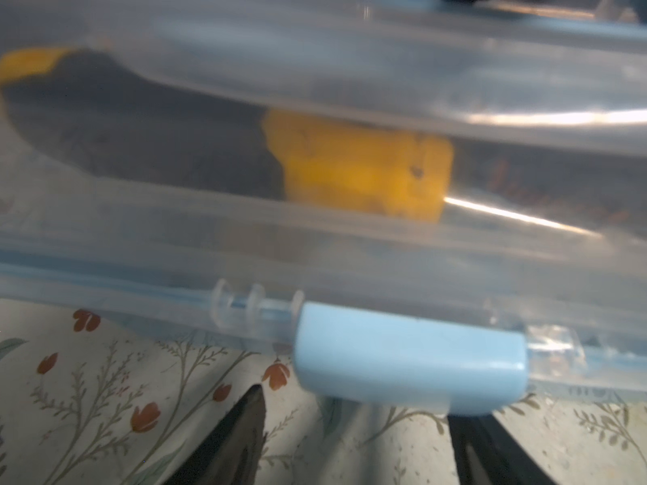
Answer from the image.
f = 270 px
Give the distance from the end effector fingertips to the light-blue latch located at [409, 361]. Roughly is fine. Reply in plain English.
The Euclidean distance from the gripper fingertips to the light-blue latch located at [409, 361] is 47 millimeters.
